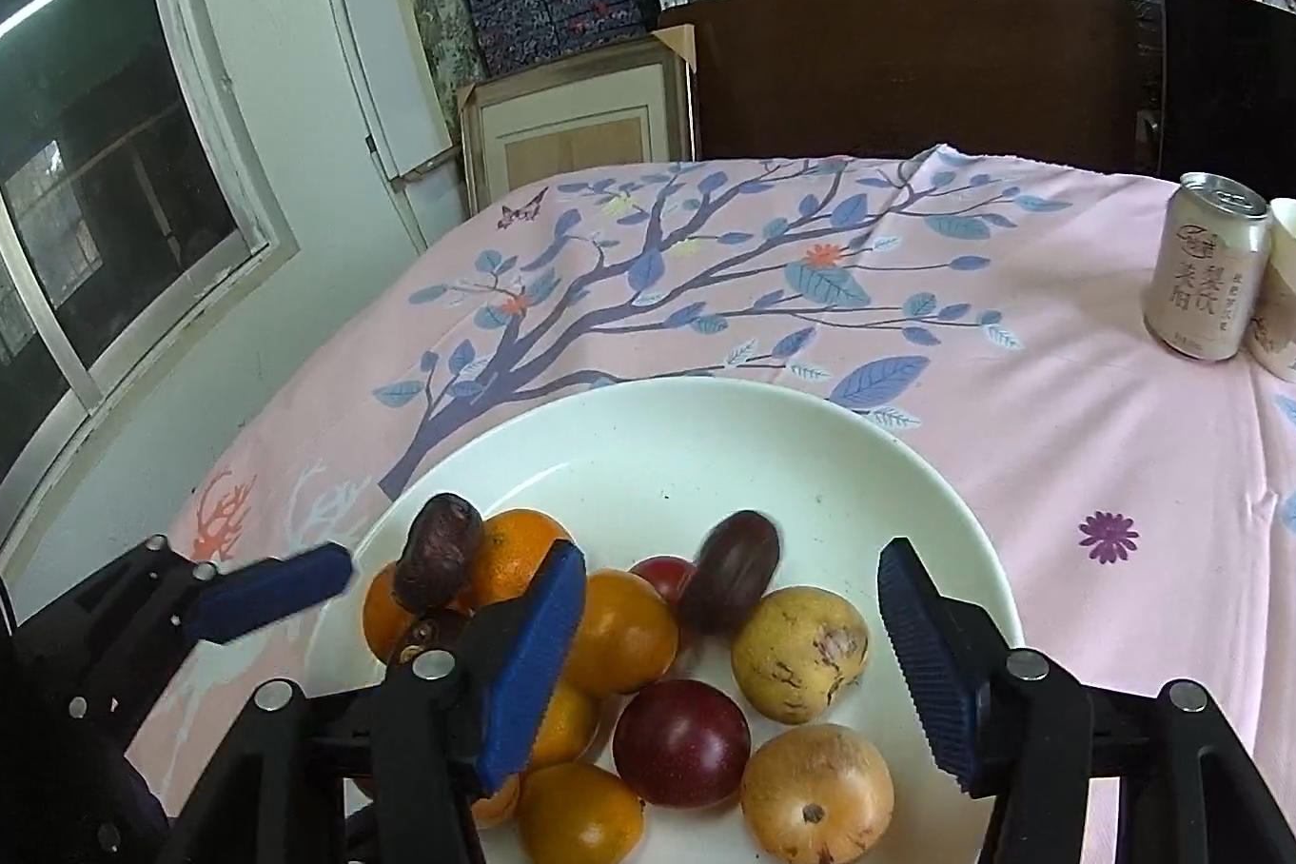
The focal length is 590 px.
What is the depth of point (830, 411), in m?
0.222
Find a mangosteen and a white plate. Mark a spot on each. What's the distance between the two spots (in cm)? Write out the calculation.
Mangosteen: pixel (732, 581), depth ≈ 15.7 cm
White plate: pixel (694, 439), depth ≈ 24.6 cm
Gap in the image plane ≈ 3.8 cm
Depth gap = 24.6 - 15.7 = 8.9 cm
Distance = sqrt(gap in the image plane^2 + depth gap^2) = sqrt(3.8^2 + 8.9^2) = 9.7 cm
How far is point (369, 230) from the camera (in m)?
1.155
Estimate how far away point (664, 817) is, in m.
0.146
